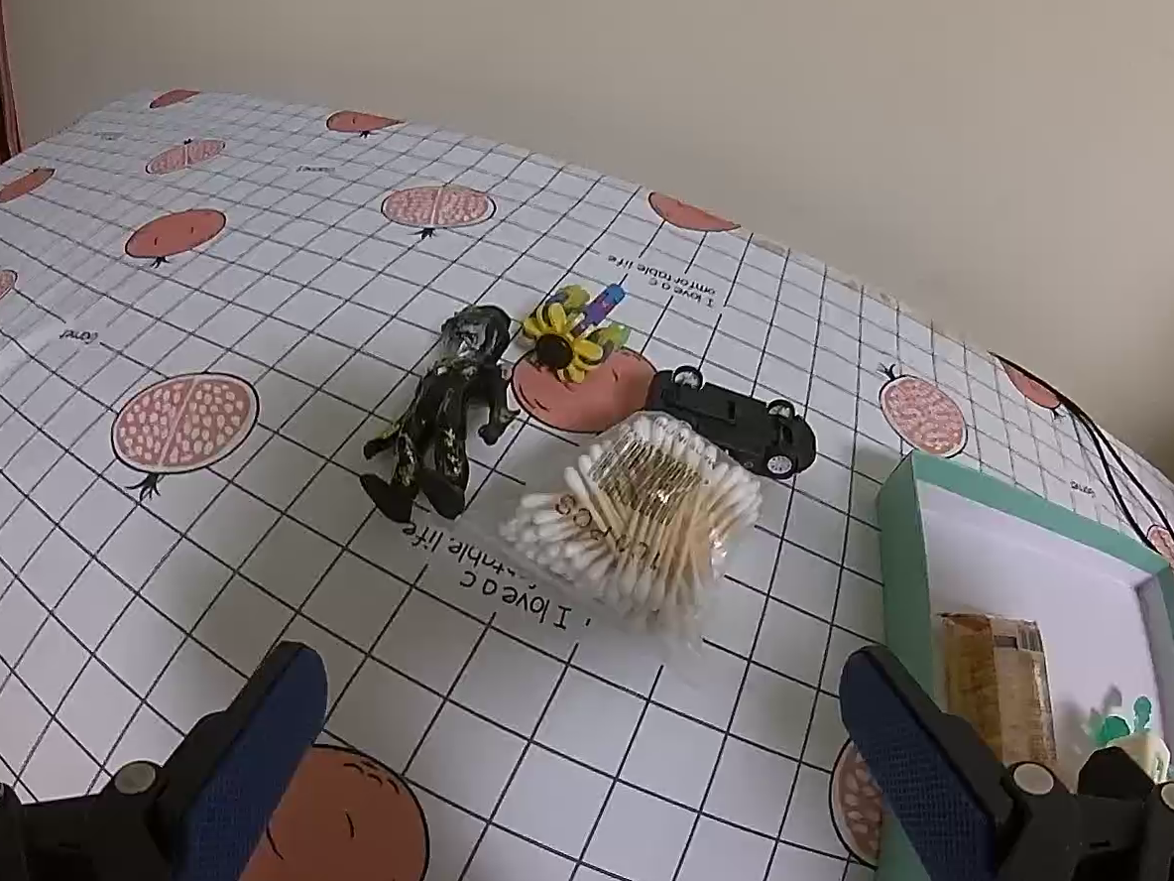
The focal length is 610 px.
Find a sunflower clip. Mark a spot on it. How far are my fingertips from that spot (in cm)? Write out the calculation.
Where the fingertips would meet: at (578, 635), depth ≈ 13.1 cm
Sunflower clip: at (568, 331), depth ≈ 24.7 cm
Ahead = object depth - fingertip depth = 24.7 - 13.1 = 11.6 cm
Right of the fingertips ≈ -0.4 cm
Down from the fingertips ≈ -9.4 cm
Distance = sqrt(ahead^2 + right^2 + down^2) = sqrt(11.6^2 + (-0.4)^2 + (-9.4)^2) = 14.9 cm
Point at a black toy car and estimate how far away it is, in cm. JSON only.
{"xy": [766, 440], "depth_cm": 23.8}
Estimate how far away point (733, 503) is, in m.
0.21
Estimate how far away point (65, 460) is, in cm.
19.5
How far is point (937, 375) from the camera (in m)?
0.34
